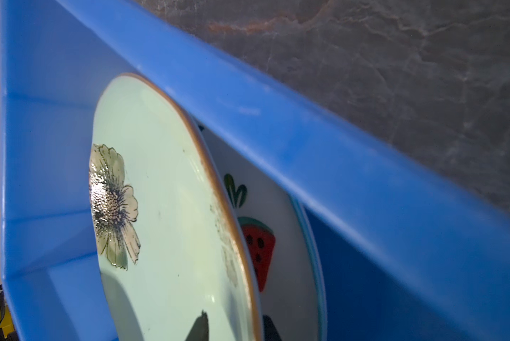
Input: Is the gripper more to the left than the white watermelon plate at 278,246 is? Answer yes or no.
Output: yes
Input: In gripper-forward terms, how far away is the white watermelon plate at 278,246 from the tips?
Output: ~2.9 centimetres
